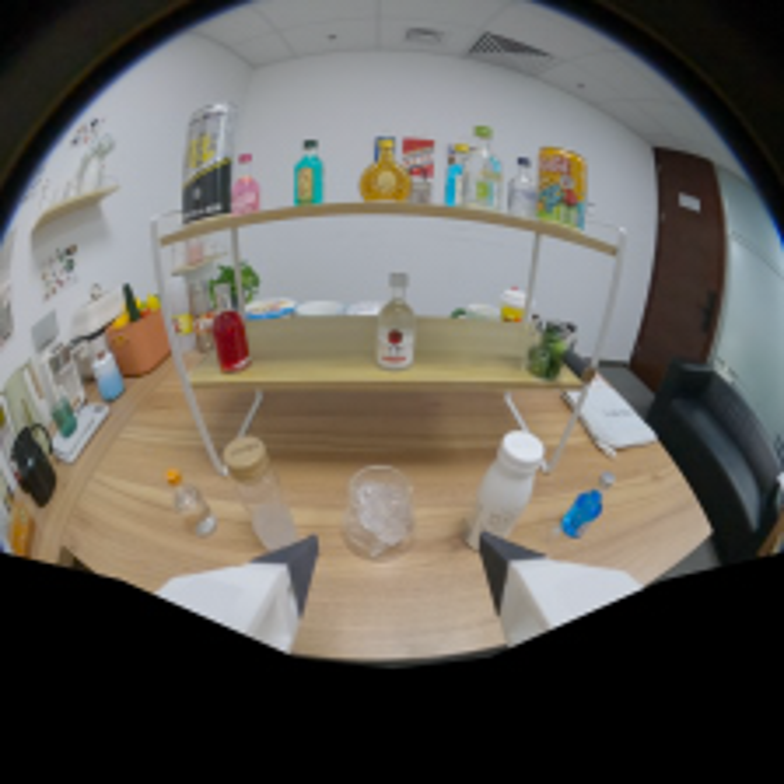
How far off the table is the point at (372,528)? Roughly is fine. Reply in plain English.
The point at (372,528) is 5 centimetres above the table.
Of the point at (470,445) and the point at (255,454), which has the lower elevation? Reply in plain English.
Of the point at (470,445) and the point at (255,454), the point at (470,445) is lower.
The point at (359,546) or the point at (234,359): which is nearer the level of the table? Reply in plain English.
Of the point at (359,546) and the point at (234,359), the point at (359,546) is lower.
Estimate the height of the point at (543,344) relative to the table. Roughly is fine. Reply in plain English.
The point at (543,344) is 20 centimetres above the table.
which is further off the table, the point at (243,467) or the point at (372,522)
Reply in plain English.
Of the point at (243,467) and the point at (372,522), the point at (243,467) is higher.
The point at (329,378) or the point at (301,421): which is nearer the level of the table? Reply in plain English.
Of the point at (329,378) and the point at (301,421), the point at (301,421) is lower.
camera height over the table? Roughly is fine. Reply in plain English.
The lens's height over the table is 32 centimetres.
